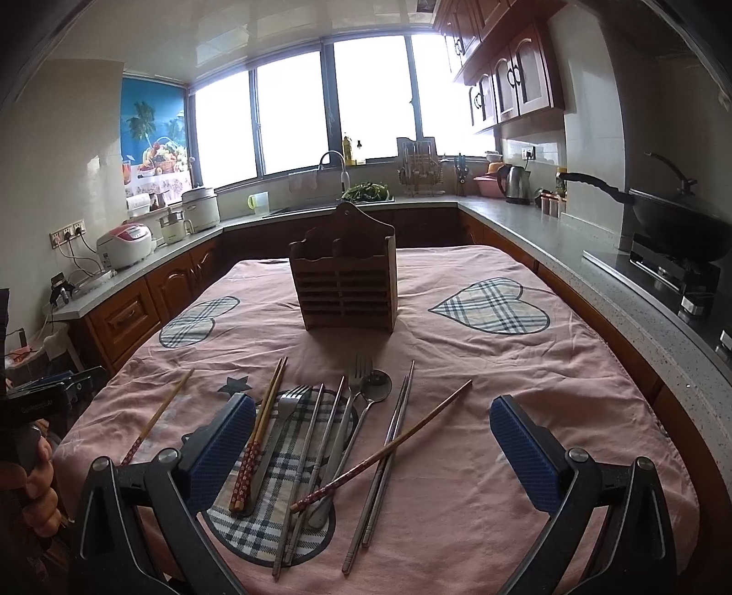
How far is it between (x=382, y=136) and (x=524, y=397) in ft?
7.261

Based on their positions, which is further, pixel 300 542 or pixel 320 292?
pixel 320 292

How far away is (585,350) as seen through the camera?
30.7 centimetres

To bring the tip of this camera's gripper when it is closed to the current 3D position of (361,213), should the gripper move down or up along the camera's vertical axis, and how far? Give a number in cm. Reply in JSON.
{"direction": "up", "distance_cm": 18.8}

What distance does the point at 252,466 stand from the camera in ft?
0.729

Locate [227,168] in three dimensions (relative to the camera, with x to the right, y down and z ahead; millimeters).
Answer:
(-1305, -1317, 2055)

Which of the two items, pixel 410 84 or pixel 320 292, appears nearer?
pixel 320 292

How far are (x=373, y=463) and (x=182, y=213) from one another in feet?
6.180

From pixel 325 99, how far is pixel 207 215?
1.307 m

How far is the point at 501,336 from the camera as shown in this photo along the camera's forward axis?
0.369 meters

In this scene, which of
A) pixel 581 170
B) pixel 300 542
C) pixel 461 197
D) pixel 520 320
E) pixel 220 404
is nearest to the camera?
pixel 300 542

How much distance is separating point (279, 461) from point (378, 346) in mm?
206

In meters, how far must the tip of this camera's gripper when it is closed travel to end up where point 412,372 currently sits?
0.205

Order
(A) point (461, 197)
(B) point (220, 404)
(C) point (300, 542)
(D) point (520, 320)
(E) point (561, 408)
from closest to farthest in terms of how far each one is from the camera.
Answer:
1. (C) point (300, 542)
2. (E) point (561, 408)
3. (B) point (220, 404)
4. (D) point (520, 320)
5. (A) point (461, 197)

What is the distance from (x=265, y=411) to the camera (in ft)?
0.930

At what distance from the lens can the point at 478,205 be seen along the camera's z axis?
49.34 inches

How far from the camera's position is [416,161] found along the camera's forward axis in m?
1.646

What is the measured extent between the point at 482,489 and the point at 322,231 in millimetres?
402

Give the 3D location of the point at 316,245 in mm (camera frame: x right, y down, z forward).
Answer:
(-88, -110, 433)

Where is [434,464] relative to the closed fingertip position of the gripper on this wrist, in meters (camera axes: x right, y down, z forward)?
(0.054, 0.095, 0.088)

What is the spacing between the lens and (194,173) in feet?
6.566

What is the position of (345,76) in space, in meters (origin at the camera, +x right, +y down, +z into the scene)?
(-0.215, -1.927, 1.671)

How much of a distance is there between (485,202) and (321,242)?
1278 mm

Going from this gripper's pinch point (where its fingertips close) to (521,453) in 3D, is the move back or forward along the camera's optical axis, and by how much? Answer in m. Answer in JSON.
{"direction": "back", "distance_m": 0.052}

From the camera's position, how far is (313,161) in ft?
6.665

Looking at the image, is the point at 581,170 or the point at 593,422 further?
the point at 581,170

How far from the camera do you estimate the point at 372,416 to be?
0.905 feet
